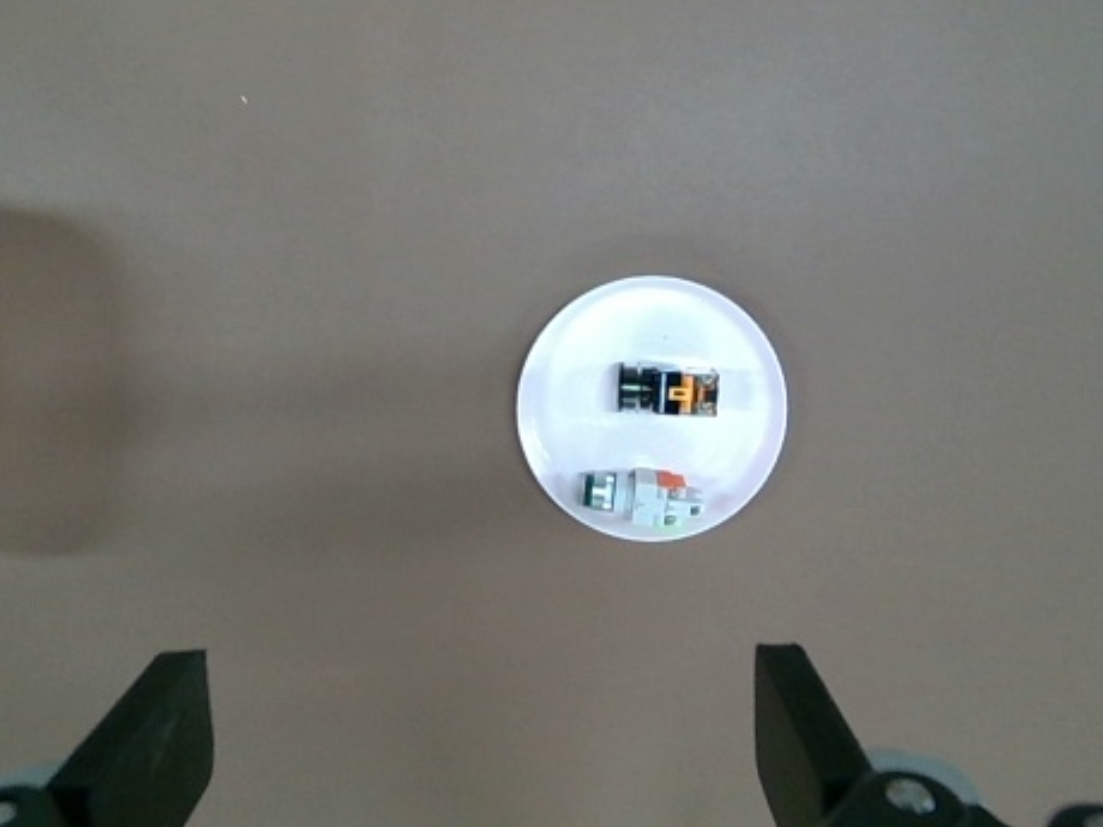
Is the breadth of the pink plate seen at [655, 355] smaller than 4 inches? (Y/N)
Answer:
N
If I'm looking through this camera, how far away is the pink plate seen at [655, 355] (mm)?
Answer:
~648 millimetres
